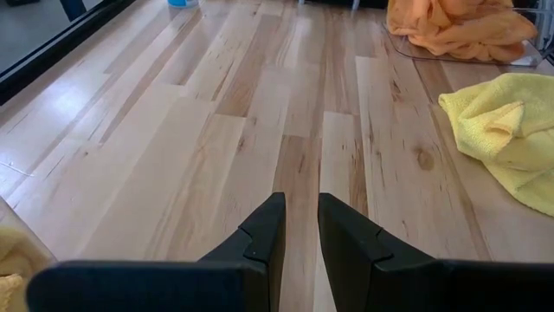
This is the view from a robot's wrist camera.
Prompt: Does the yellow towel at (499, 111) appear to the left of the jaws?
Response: no

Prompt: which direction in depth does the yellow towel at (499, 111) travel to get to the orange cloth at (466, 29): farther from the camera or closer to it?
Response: farther

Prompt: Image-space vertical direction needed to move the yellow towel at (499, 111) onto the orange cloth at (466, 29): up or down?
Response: up

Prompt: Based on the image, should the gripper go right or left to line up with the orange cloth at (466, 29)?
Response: right

